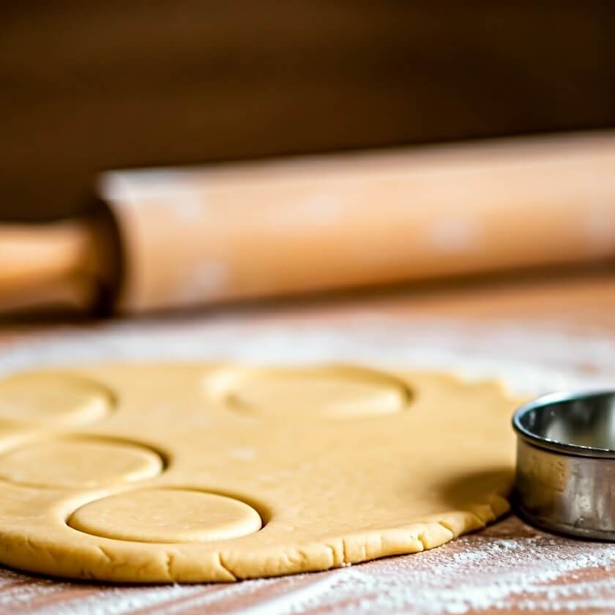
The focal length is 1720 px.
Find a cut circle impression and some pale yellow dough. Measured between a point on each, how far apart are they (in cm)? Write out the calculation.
Cut circle impression: pixel (167, 517), depth ≈ 53.2 cm
Pale yellow dough: pixel (214, 467), depth ≈ 57.8 cm
Offset across the image ≈ 1.9 cm
Depth offset = 57.8 − 53.2 = 4.6 cm
Distance = √(offset across the image² + depth offset²) = √(1.9² + 4.6²) = 5.0 cm
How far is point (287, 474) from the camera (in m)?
0.571
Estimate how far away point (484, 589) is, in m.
0.494
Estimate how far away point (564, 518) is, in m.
0.526
